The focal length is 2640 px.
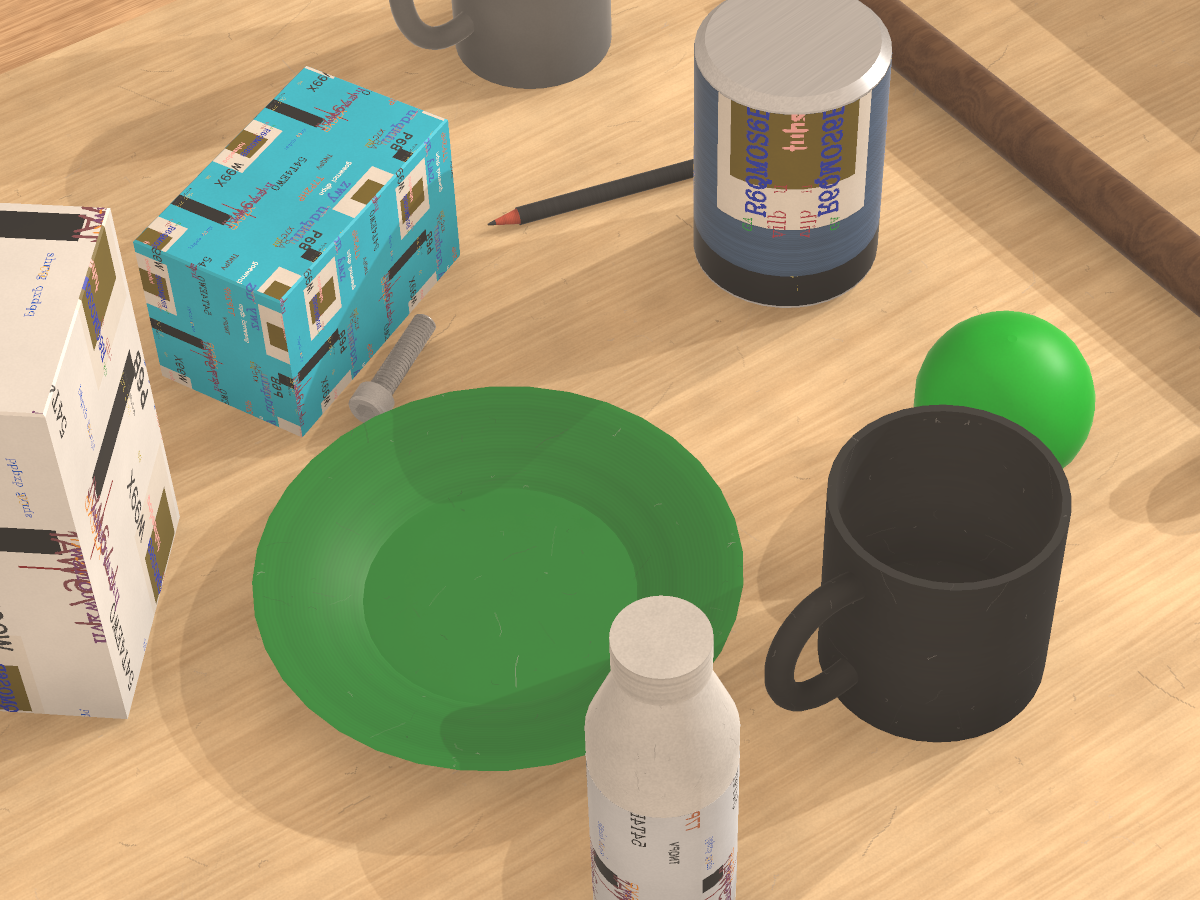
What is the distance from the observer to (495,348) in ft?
3.398

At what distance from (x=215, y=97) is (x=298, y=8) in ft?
0.219

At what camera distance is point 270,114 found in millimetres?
1018

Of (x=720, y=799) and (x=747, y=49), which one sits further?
(x=747, y=49)

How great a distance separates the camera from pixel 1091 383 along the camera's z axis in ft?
3.130

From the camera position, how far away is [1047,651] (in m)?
0.920

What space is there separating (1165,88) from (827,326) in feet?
0.671

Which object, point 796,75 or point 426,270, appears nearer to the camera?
point 796,75

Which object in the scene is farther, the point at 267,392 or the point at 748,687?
the point at 267,392

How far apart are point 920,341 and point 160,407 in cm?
29.6

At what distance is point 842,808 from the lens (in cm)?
89.1

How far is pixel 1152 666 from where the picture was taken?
0.926 m

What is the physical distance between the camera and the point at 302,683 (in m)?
0.908

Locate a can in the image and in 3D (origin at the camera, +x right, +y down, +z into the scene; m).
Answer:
[789, 147], at (0.070, -0.112, 0.977)

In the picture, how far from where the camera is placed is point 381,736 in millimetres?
894

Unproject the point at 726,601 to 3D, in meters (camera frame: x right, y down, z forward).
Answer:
(0.044, 0.053, 0.927)

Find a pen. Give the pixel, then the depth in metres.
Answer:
(598, 194), 1.083 metres

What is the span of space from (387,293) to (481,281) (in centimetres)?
5.1

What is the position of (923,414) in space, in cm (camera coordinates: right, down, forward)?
(11.0, -1.2, 89.6)
